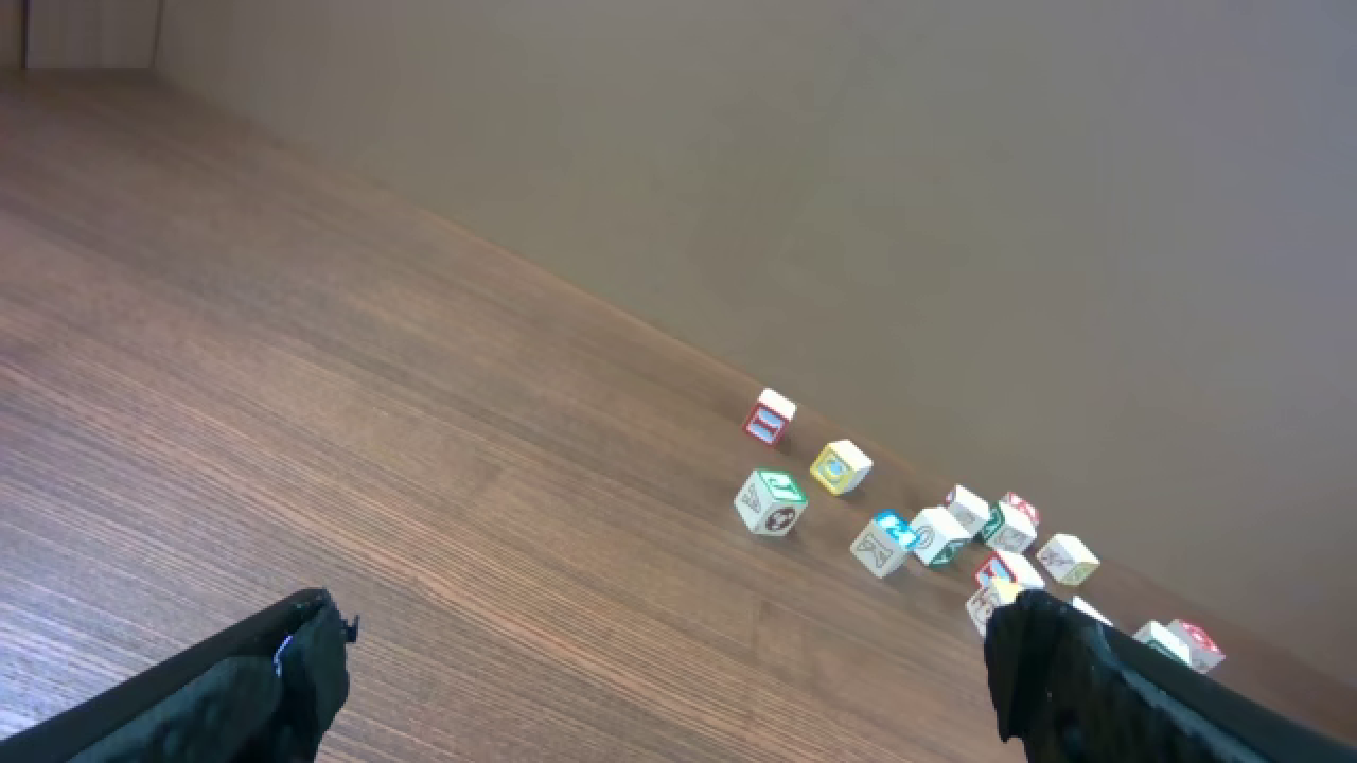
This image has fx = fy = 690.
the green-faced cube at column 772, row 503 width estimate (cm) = 4
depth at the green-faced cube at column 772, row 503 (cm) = 43
